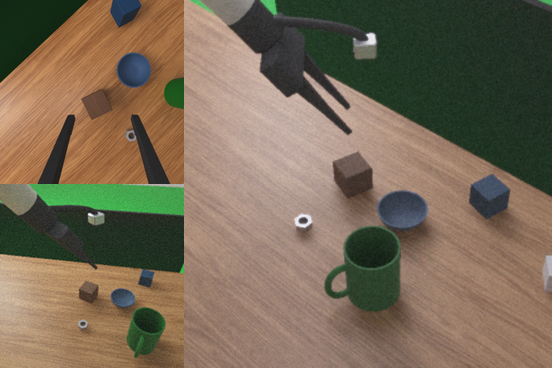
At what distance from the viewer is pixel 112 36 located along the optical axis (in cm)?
25.4

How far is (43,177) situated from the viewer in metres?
0.07

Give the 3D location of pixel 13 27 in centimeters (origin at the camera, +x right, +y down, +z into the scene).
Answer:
(-36.7, -30.5, 51.7)

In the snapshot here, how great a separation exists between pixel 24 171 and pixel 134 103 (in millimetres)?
318

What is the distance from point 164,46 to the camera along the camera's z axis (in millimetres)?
252

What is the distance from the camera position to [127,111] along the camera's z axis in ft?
0.84

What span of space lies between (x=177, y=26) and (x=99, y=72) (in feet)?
0.79

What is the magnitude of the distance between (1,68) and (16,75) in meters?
0.55

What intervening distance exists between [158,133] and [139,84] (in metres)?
0.14

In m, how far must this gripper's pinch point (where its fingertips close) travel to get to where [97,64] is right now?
0.17

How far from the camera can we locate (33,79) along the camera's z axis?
0.26 meters

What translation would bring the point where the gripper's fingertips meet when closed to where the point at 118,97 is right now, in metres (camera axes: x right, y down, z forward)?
(0.056, -0.014, 0.145)

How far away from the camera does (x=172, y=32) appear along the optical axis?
0.25 meters

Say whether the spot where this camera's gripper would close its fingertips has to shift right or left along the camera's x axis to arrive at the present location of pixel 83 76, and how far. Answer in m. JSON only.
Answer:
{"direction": "left", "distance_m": 0.032}

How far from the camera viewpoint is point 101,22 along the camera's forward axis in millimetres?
254

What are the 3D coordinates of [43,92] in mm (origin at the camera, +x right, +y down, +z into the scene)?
(-116, 2, 260)

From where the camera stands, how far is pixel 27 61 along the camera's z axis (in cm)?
26.0

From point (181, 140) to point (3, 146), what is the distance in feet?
1.48

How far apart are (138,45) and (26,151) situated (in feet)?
1.25

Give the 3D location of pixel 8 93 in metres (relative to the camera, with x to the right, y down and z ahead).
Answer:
(-0.195, 0.005, 0.262)

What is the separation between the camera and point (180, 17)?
0.819 ft
